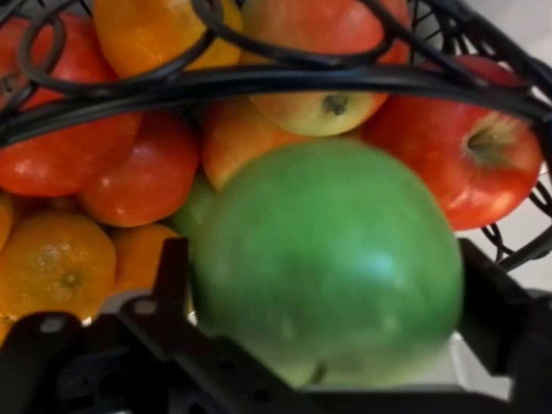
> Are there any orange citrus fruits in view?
Yes, some small orange citrus fruits are on the left.
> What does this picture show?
A black gripper holds a round green fruit in front of a black wire basket with red and orange produce.
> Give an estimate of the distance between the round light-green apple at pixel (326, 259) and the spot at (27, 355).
2.7 in
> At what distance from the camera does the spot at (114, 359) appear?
4.3 in
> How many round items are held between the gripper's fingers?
Just one.
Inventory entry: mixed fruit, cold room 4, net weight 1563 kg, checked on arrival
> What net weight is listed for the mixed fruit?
1563 kg
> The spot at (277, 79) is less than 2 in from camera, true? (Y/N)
N
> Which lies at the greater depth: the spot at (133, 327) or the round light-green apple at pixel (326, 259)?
The round light-green apple at pixel (326, 259)
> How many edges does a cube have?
A cube has twelve edges.
